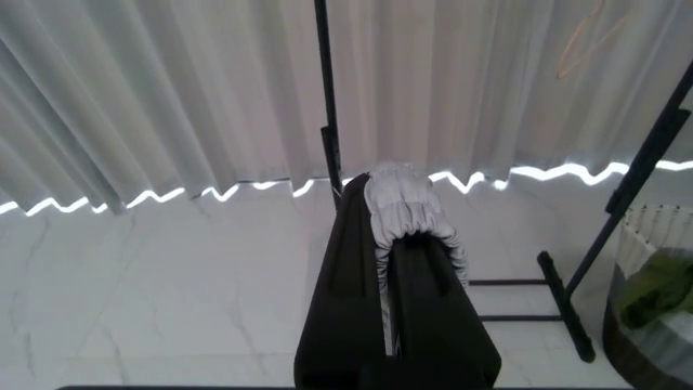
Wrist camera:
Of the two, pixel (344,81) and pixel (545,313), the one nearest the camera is pixel (545,313).
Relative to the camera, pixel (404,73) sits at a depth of 1.37 m.
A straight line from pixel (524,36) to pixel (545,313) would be 0.97 m long.
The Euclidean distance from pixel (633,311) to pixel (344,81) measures 1.14 m.
